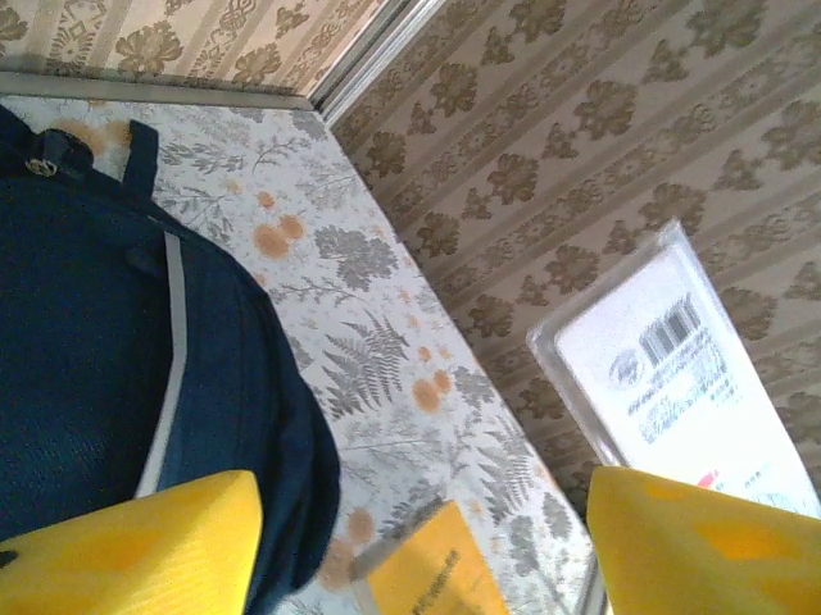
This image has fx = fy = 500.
- how much sideways and how much vertical for the gripper to target the book located at <438, 573>
(Unit: inches)
- Getting the TCP in line with the book located at <438, 573> takes 1 inch to the right and 13 inches down.
- tcp to the book located at <438, 573> along the approach axis, how far
(Unit: inches)
- The axial distance from the jaws to the book located at <438, 573> is 9 inches.
